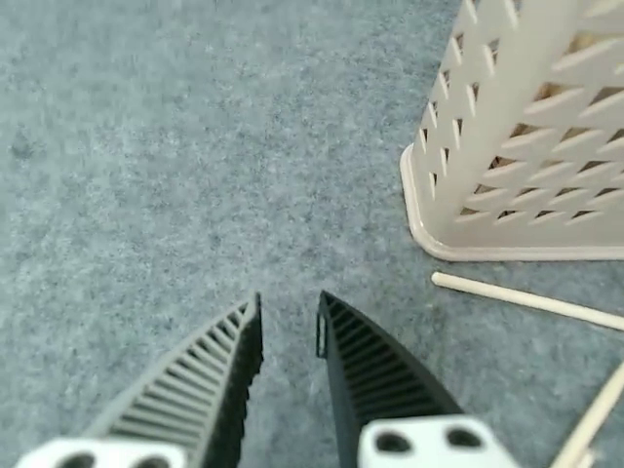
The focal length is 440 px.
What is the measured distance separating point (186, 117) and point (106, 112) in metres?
0.047

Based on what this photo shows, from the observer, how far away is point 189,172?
233 mm

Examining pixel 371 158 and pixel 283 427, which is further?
pixel 371 158

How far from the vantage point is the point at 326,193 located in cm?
22.6

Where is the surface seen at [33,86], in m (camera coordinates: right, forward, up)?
(-0.169, 0.267, 0.092)

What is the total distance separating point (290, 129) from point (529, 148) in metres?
0.132

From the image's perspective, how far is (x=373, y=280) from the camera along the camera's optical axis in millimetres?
201

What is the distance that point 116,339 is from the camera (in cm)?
18.7

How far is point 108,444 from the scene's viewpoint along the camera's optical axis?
7.3 cm

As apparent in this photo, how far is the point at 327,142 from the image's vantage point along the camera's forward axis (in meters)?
0.245

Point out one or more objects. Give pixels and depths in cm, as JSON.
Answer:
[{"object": "base chopstick", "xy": [526, 297], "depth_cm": 18.9}, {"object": "grey table", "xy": [147, 147], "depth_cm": 24.1}, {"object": "basket", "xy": [526, 127], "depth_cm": 15.1}, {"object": "side chopstick", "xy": [596, 419], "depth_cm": 16.0}]

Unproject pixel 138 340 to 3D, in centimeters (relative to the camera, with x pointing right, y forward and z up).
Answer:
(-7.3, 18.7, -4.4)

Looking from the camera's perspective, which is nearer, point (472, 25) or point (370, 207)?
point (472, 25)

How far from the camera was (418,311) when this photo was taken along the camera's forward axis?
0.193 meters

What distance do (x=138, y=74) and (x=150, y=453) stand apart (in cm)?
25.2

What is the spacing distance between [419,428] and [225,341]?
5.1cm

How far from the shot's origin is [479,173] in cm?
17.0
